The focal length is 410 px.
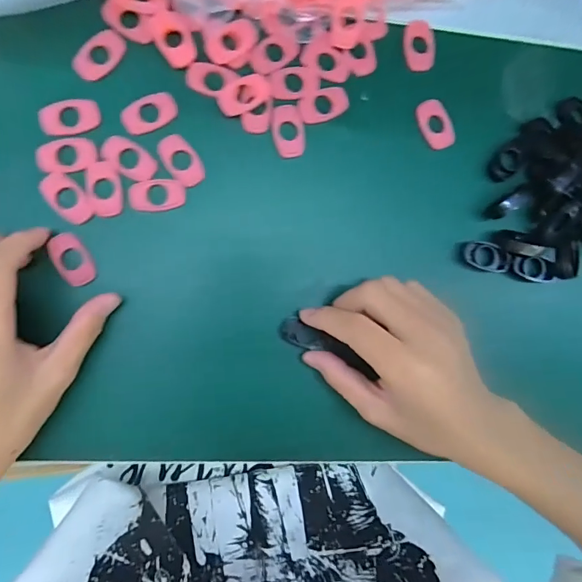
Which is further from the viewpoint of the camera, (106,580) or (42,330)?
(106,580)

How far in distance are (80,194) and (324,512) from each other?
0.311 metres

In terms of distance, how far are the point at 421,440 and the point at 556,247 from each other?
0.166 metres

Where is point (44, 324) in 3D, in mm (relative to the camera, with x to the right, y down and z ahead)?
(-149, 20, 243)

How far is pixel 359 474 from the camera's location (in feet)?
1.224

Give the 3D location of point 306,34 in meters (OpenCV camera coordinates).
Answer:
(0.010, -0.162, 0.262)

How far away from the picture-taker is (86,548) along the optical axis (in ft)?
0.923

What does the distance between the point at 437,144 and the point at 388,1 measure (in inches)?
3.69

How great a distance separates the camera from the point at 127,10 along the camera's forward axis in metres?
0.246

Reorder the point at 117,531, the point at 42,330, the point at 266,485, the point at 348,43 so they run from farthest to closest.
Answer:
the point at 266,485, the point at 117,531, the point at 348,43, the point at 42,330

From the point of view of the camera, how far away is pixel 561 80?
29.7 centimetres

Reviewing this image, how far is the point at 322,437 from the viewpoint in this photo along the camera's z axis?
275 millimetres

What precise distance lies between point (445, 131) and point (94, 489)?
36.7 centimetres

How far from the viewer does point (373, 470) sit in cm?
37.5

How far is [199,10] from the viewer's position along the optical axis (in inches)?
9.86

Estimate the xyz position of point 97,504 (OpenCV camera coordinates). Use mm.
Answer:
(-147, 161, 305)

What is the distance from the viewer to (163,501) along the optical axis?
0.363 meters

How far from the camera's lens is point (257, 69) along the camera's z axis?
26.0 centimetres

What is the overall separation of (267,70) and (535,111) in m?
0.188

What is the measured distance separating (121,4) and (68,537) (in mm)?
353

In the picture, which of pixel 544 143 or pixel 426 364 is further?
pixel 544 143

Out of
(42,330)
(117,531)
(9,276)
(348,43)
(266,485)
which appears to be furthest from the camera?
(266,485)

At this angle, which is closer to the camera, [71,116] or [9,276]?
[9,276]
